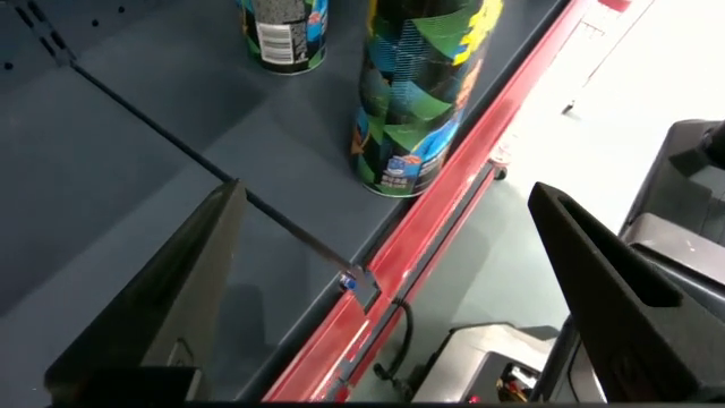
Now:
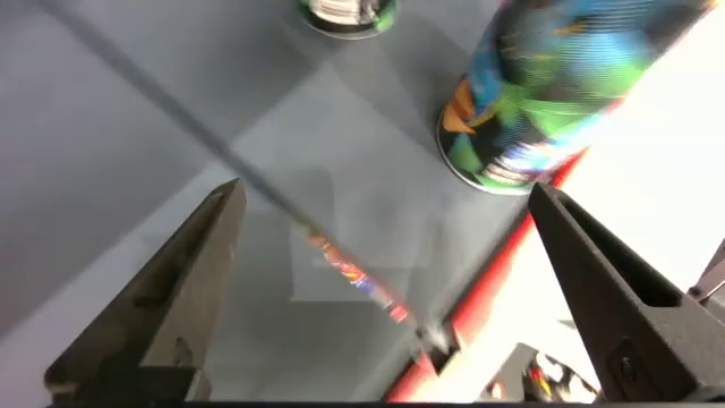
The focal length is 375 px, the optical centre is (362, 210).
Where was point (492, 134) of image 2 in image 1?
[374, 151]
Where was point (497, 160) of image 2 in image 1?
[384, 170]
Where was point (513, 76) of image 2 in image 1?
[373, 110]
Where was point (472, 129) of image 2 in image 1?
[362, 150]
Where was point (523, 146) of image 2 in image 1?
[398, 159]
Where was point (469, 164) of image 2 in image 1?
[370, 177]
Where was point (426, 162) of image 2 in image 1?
[342, 179]
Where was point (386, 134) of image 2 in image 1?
[310, 161]
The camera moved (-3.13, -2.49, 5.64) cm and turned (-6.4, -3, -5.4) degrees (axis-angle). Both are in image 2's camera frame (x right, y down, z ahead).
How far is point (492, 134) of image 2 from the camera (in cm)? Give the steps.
Match in image 1: (374, 151)
Lens distortion: small
Without the rotation = (374, 151) rotated by (6.4, 3, 5.4) degrees = (402, 109)
Shift in x = 402 − 492 = -90 px
Pixels from centre = 402 − 362 = 40 px
Depth = (focal length × move right − pixels from centre × move ahead) / shift = (375 × (-3.13) − 40 × 5.64) / (-90) = (-1173.75 − 225.6) / (-90) = -1399.35 / (-90) = 15.5 cm
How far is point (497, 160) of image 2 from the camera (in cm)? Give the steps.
Match in image 1: (384, 170)
Lens distortion: small
Without the rotation = (384, 170) rotated by (6.4, 3, 5.4) degrees = (410, 130)
Shift in x = 410 − 497 = -87 px
Pixels from centre = 410 − 362 = 48 px
Depth = (focal length × move right − pixels from centre × move ahead) / shift = (375 × (-3.13) − 48 × 5.64) / (-87) = (-1173.75 − 270.72) / (-87) = -1444.47 / (-87) = 16.6 cm
